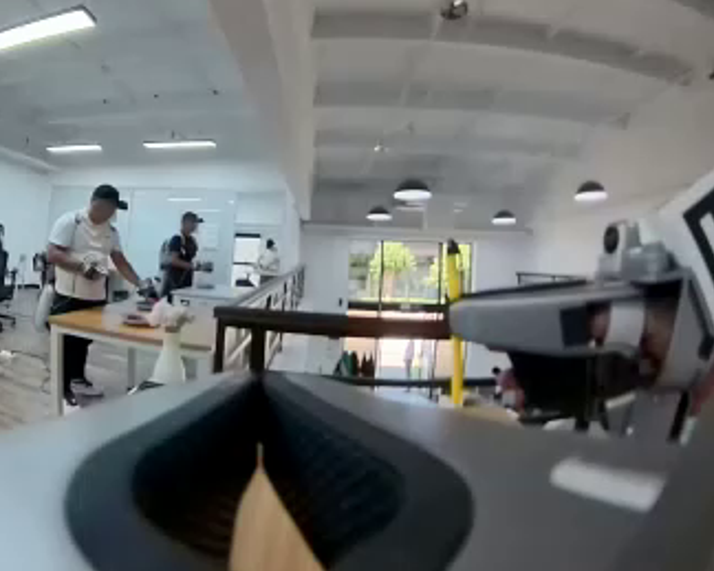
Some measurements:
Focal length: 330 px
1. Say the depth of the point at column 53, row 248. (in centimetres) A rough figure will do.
159 cm.
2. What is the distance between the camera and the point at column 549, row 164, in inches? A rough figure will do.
264 in.
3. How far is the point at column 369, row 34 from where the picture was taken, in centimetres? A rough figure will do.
304 cm.
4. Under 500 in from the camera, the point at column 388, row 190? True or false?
True.
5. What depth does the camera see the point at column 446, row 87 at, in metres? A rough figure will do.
4.57 m.
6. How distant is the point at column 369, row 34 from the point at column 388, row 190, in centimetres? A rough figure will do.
325 cm.
